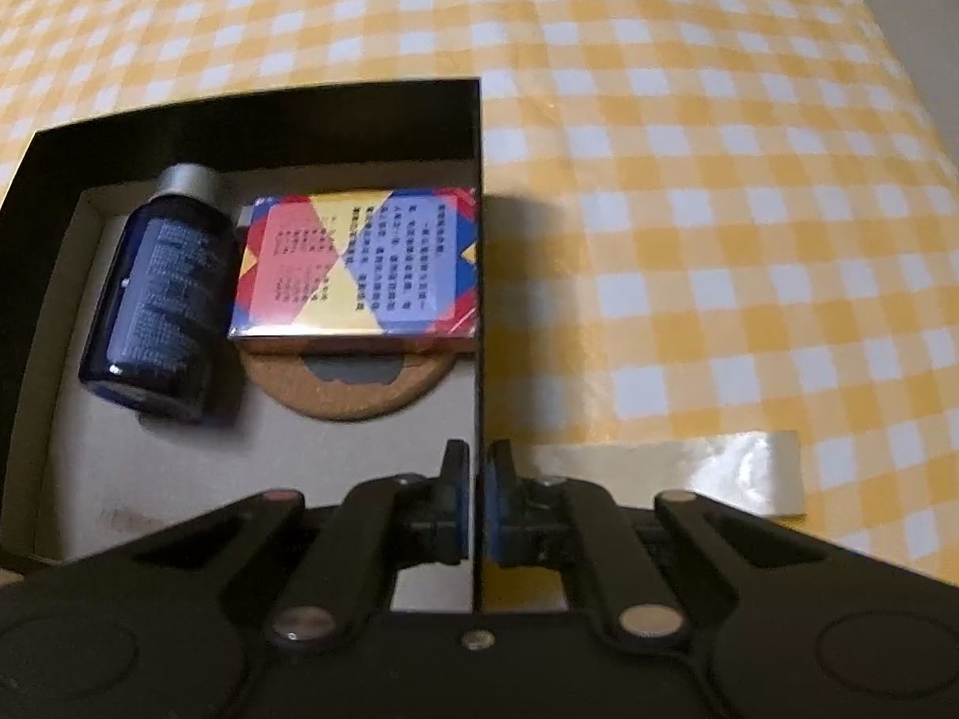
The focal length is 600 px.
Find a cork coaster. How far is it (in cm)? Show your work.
Location: (379, 384)
Endpoints: (347, 356), (347, 420)
Apparent size = 420 - 356 = 64 px
Real size ≈ 2.4 cm
Depth = focal length × real size / apparent size = 600 × 2.4 / 64 = 22.5 cm
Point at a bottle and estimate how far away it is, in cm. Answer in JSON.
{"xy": [161, 315], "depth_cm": 18.3}
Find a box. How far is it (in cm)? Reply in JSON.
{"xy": [42, 474], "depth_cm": 20.2}
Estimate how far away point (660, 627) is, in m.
0.053
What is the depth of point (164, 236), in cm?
19.3
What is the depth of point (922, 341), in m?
0.222
